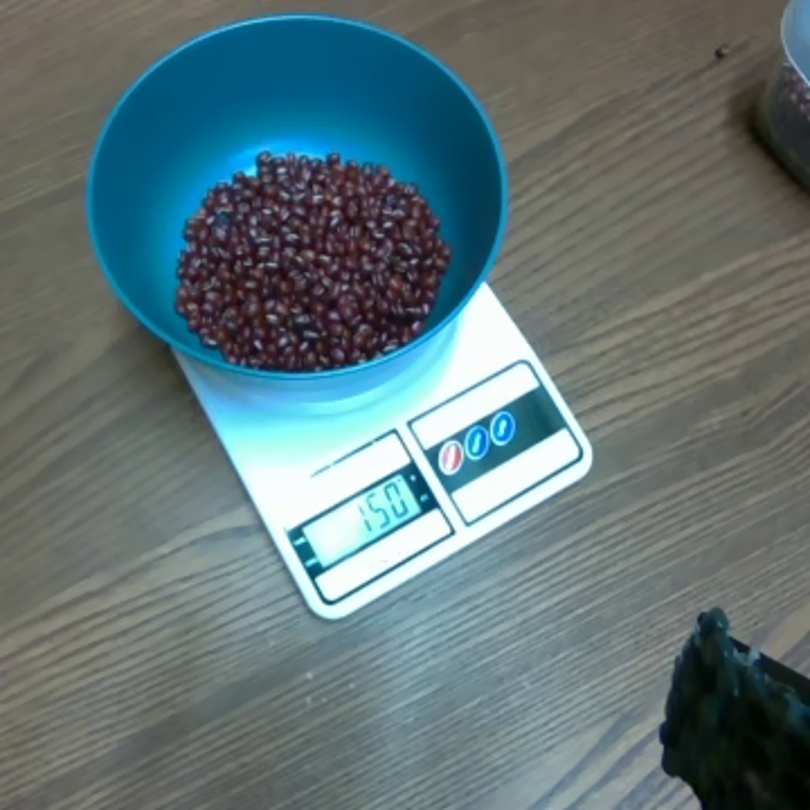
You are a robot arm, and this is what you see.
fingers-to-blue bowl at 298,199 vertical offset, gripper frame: Up by 0.008 m.
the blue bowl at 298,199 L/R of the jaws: Left.
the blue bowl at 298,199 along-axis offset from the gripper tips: 0.282 m.
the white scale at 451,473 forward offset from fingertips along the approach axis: 0.222 m.
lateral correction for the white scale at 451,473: Right by 0.053 m.
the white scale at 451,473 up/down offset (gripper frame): Down by 0.106 m.
